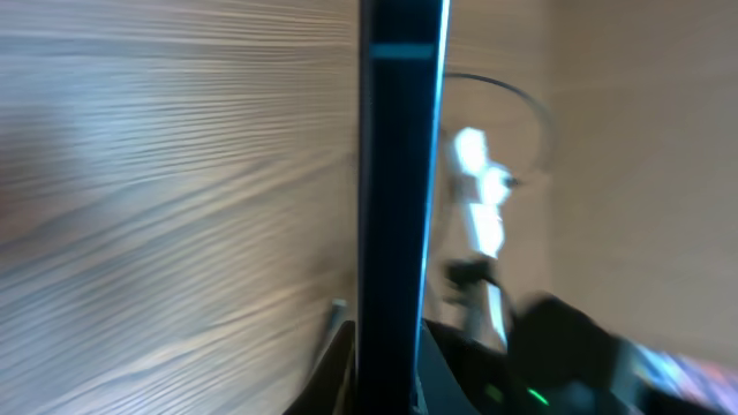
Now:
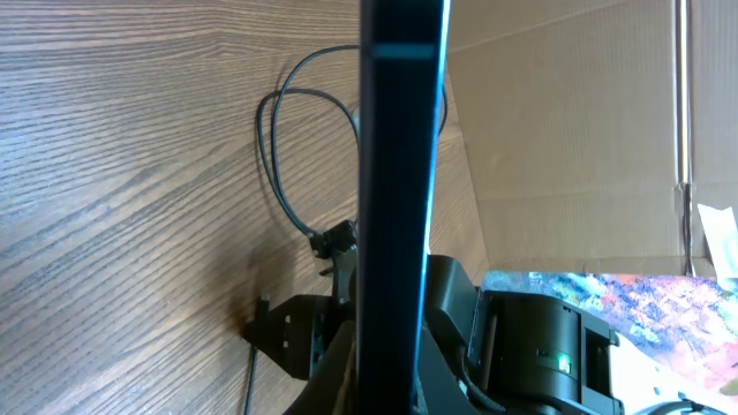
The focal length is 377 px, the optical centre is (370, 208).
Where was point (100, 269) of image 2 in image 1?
[206, 245]
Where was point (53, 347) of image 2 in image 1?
[157, 307]
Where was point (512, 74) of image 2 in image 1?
[620, 125]
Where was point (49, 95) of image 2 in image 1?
[201, 82]
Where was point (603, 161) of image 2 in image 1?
[712, 237]
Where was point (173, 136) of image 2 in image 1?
[289, 135]
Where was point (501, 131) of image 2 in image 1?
[595, 182]
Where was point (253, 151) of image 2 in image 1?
[353, 161]
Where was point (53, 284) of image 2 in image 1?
[168, 250]
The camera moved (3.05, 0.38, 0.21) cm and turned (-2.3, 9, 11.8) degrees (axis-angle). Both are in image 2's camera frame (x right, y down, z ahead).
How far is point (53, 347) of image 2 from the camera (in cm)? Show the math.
Same point in image 1: (157, 307)
Lens distortion: small
Without the rotation = (157, 307) rotated by (2.3, -9, -11.8) degrees = (101, 352)
Parallax in x = 101 - 53 = 48 px
Pixels from centre = 101 - 370 = -269 px
Depth = (focal length * move right - pixels from centre * move ahead) / parallax = (377 * 3.05 - (-269) * 0.21) / 48 = (1149.85 - (-56.49)) / 48 = 1206.34 / 48 = 25.1 cm
